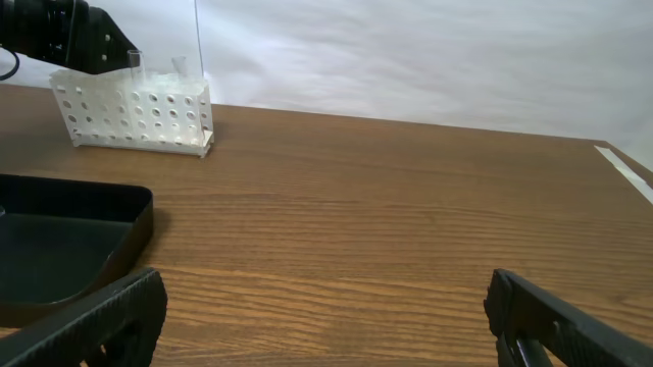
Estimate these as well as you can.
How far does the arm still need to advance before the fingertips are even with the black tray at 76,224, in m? 0.196 m
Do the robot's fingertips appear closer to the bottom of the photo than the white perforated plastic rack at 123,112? yes
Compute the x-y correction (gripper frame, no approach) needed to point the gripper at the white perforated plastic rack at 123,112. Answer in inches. 10.4 in left; 1.8 in down
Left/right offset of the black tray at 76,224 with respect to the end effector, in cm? 25.3 cm left
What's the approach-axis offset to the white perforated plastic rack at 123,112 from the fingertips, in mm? 343 mm
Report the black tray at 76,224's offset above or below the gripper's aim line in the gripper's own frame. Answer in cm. 11.7 cm down
